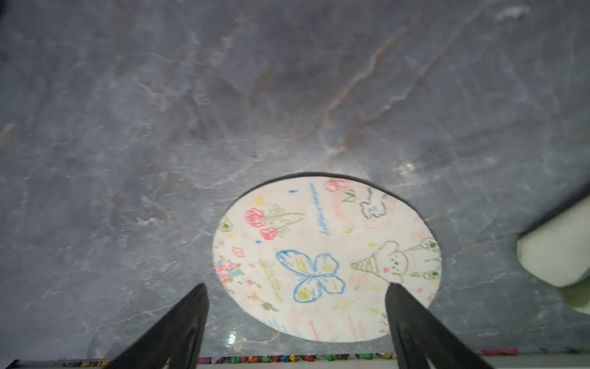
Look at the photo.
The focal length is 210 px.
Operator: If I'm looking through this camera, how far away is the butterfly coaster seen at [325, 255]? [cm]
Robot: 16.0
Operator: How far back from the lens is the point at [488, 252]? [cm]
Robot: 14.0
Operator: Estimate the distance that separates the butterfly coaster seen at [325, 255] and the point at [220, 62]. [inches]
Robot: 5.5
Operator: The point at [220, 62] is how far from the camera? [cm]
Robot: 11.8
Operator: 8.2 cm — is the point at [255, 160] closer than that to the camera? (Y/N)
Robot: N.
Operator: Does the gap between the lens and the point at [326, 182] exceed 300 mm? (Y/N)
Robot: N.
